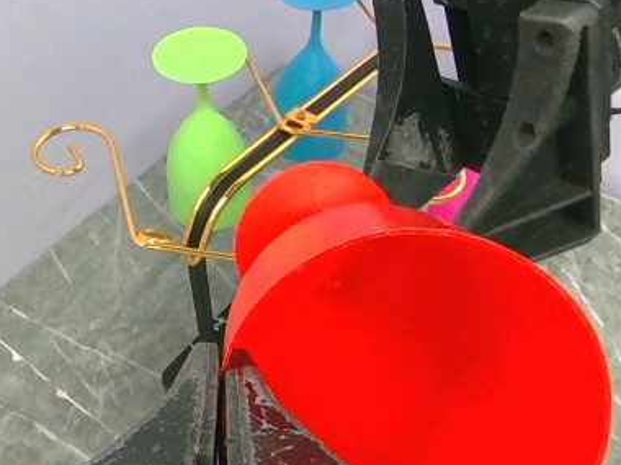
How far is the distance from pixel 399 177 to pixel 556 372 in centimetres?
16.2

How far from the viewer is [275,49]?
0.98 m

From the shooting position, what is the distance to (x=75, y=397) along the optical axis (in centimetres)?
61.9

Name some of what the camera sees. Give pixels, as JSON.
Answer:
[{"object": "green glass", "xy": [203, 155]}, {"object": "blue glass", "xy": [312, 57]}]

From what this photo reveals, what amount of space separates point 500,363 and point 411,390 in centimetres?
2.7

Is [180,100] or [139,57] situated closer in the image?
[139,57]

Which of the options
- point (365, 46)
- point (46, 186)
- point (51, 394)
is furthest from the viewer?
point (365, 46)

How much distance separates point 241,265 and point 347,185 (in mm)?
59

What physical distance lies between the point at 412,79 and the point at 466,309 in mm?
148

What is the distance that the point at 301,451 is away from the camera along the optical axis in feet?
0.28

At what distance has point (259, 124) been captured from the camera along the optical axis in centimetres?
92.0

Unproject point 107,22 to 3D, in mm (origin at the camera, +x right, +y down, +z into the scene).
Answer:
(-219, -227, 683)

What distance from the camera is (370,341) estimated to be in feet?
0.60

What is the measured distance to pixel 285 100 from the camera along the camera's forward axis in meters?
0.65

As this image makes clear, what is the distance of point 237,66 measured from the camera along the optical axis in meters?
0.51

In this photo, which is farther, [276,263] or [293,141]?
[293,141]

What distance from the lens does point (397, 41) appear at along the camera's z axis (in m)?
0.29

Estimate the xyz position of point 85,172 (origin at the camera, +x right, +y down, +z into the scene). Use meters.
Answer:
(-0.271, -0.073, 0.752)
